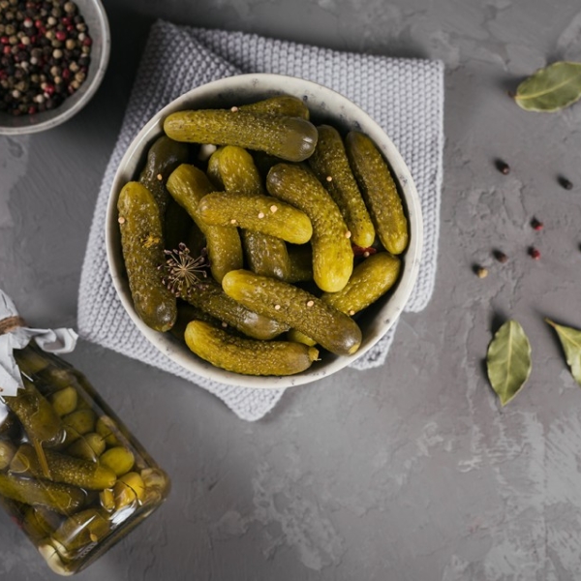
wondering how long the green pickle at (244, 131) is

68 mm.

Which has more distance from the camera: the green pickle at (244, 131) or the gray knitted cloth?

The gray knitted cloth.

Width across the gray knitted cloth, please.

207 mm.

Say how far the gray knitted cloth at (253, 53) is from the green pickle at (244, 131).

98 mm.

